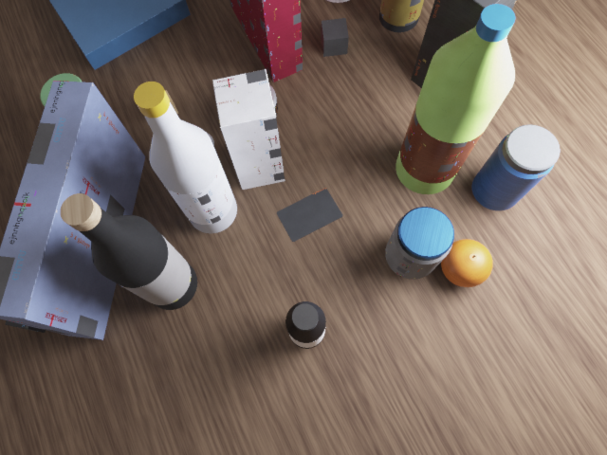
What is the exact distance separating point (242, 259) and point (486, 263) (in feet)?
1.09

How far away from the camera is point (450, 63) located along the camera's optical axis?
504 mm

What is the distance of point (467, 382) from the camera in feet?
2.12

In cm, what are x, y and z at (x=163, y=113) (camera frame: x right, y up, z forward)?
(-13.5, 11.1, 46.0)

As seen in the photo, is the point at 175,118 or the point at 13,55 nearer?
the point at 175,118

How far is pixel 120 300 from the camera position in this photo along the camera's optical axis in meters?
0.69

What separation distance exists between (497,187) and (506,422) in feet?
0.99

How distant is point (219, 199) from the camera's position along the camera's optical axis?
0.64 meters

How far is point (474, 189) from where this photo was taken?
0.72 m

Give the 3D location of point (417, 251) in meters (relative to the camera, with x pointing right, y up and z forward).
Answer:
(0.138, -0.029, 0.595)

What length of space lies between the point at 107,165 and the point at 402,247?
0.40m

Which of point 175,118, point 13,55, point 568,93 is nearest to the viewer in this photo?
point 175,118

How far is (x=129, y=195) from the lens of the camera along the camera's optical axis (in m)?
0.72

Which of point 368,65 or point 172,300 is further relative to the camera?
point 368,65

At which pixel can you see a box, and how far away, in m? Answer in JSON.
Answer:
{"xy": [249, 128], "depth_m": 0.585}

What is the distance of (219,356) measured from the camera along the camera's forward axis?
2.171 feet

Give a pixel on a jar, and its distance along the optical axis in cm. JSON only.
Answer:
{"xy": [515, 167], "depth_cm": 60.8}

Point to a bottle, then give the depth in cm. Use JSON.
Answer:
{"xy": [132, 253], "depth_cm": 48.9}

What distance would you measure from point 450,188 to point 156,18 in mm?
566

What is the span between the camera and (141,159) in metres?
0.75
